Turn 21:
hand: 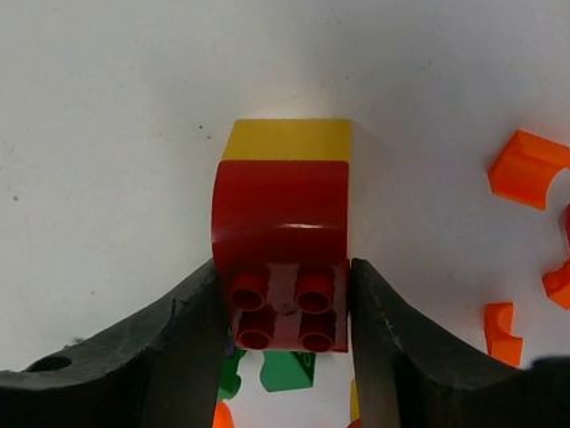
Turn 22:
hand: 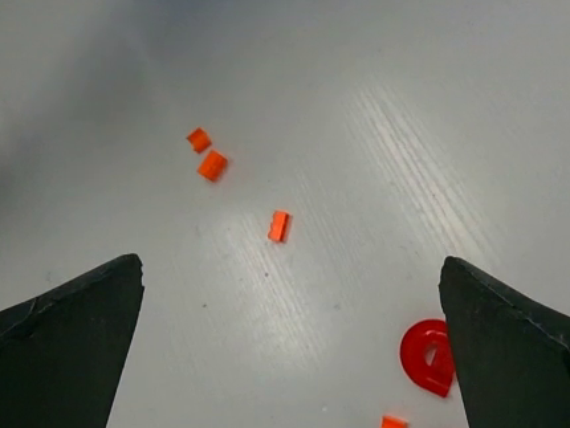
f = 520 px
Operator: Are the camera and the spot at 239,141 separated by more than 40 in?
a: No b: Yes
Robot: a
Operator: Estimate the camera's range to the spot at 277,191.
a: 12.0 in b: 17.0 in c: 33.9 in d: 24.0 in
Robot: b
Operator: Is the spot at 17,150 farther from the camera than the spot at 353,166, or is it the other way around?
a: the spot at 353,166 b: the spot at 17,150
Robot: b
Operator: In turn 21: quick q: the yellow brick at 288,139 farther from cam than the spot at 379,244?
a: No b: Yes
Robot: a
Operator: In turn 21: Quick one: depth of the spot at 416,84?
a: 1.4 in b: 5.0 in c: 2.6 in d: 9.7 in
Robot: b
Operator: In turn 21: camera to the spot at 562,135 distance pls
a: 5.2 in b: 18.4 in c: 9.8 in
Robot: a
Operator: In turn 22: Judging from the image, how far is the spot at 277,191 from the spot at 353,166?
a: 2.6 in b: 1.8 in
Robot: a
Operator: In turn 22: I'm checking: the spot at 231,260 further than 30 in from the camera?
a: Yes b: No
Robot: b
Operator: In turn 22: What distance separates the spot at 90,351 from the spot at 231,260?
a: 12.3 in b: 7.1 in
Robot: a
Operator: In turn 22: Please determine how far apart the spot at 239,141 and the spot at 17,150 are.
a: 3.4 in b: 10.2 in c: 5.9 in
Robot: b
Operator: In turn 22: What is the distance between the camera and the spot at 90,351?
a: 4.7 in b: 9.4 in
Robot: a
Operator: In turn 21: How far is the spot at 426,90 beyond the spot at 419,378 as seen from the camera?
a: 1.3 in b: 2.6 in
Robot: b
